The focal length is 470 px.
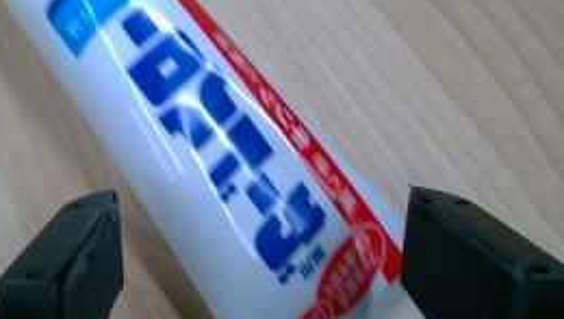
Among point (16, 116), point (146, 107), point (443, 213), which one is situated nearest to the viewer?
point (443, 213)

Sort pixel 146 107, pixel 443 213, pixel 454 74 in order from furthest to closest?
pixel 454 74, pixel 146 107, pixel 443 213

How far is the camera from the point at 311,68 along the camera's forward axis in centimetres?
15.6

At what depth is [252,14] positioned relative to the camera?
15.9 centimetres

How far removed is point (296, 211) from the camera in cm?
11.3

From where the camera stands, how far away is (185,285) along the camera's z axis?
0.12 m

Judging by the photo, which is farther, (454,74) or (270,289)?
(454,74)

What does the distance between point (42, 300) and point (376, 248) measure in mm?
81

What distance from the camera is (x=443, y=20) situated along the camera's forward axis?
173 millimetres

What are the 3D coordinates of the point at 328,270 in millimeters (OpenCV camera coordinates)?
(11, 27, 113)

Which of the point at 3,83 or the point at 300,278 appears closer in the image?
the point at 300,278

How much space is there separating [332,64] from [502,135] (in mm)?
59

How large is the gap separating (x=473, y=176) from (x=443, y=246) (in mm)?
75

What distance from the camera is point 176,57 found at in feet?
0.36

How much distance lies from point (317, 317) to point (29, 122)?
0.10 meters

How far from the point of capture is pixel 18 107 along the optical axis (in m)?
0.13

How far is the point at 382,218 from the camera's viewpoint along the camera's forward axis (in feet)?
0.40

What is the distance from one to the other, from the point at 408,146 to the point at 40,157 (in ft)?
0.36

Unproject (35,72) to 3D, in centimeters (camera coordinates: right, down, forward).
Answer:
(-7.5, -2.6, 13.7)

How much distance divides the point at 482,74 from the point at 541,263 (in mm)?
110

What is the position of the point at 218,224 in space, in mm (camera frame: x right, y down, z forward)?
(-15, 15, 108)

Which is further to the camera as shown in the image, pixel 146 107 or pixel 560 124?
pixel 560 124

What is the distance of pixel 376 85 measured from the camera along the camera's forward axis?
158mm
